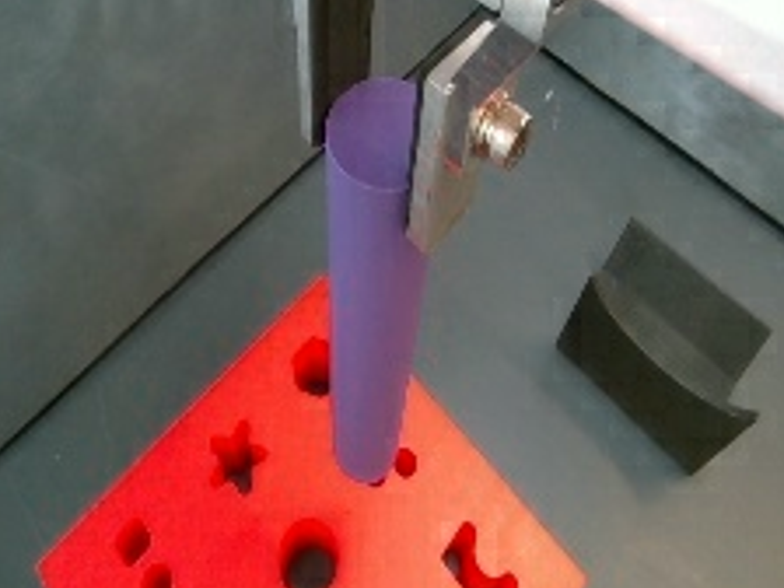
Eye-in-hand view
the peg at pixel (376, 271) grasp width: 2.9 cm.
